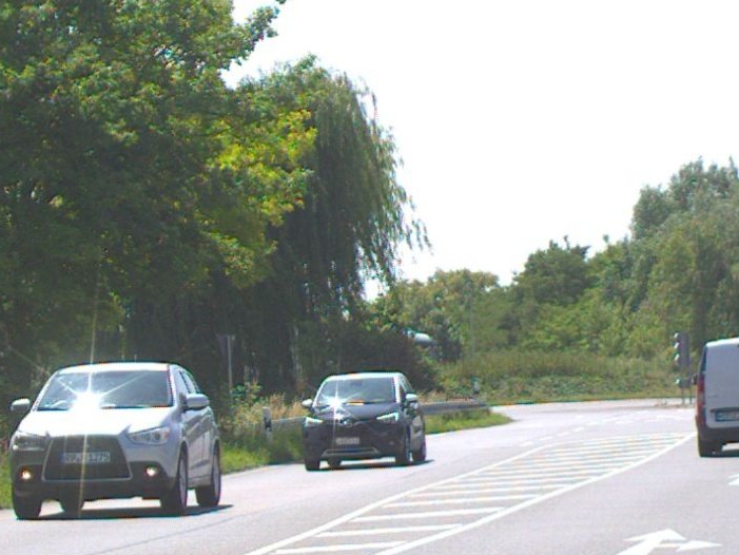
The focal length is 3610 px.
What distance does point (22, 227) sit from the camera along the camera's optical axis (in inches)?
2645

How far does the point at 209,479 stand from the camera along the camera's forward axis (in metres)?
37.2

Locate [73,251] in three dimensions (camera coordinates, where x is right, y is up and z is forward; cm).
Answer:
(-594, 51, 7226)

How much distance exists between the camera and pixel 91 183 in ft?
222

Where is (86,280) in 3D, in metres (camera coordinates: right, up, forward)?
(-5.25, -0.05, 67.21)

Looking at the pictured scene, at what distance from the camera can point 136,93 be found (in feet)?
218

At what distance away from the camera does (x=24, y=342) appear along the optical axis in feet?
226

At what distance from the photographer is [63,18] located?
66481mm

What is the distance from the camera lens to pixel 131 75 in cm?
6587

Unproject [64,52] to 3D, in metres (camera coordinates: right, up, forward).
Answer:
(-5.56, 4.07, 65.90)

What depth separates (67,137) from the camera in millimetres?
67487

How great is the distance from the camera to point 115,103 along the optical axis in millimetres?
66090
